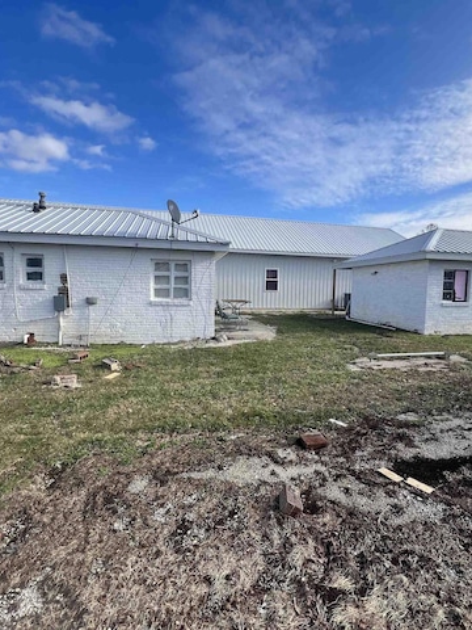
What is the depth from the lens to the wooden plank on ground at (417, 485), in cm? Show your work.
Opposite edges: (405, 479), (432, 492)
Real span parallel to the image plane ~ 25.3 cm
Span in pixels = sqrt((432 - 405)**2 + (492 - 479)**2) = 30 px
Focal length ~ 380 px
Distance = focal length * real span / span in pixels = 380 * 25.3 / 30 = 320.5 cm
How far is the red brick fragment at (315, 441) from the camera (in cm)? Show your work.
Opposite edges: (298, 441), (328, 441)
Real span parallel to the image plane ~ 31.0 cm
Span in pixels = 328 - 298 = 30 px
Distance = focal length * real span / span in pixels = 380 * 31.0 / 30 = 392.7 cm
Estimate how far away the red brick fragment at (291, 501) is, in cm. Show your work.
Opposite edges: (291, 484), (291, 515)
Real span parallel to the image plane ~ 22.7 cm
Span in pixels = 515 - 484 = 31 px
Distance = focal length * real span / span in pixels = 380 * 22.7 / 31 = 278.3 cm
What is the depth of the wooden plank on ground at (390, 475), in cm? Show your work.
Opposite edges: (378, 468), (402, 482)
Real span parallel to the image plane ~ 24.1 cm
Span in pixels = sqrt((402 - 378)**2 + (482 - 468)**2) = 28 px
Distance = focal length * real span / span in pixels = 380 * 24.1 / 28 = 327.1 cm
